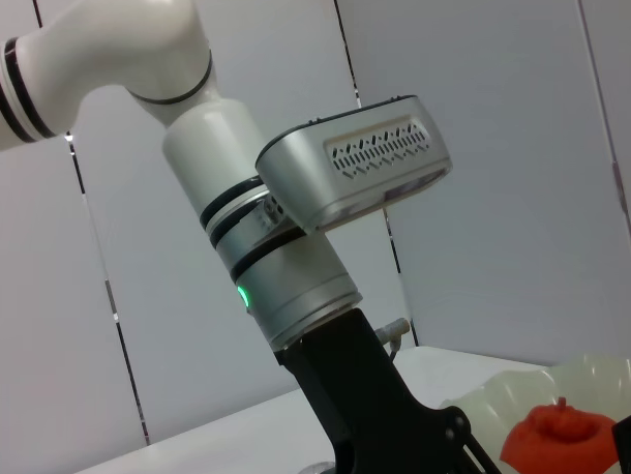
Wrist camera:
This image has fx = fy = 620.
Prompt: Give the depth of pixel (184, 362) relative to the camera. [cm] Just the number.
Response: 84.4

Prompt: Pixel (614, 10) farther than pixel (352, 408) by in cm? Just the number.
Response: 23.8

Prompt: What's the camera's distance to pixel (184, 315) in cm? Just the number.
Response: 84.6

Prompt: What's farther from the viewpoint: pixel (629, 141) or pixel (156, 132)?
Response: pixel (156, 132)

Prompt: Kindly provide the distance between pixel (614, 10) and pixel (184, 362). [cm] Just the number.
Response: 64.1

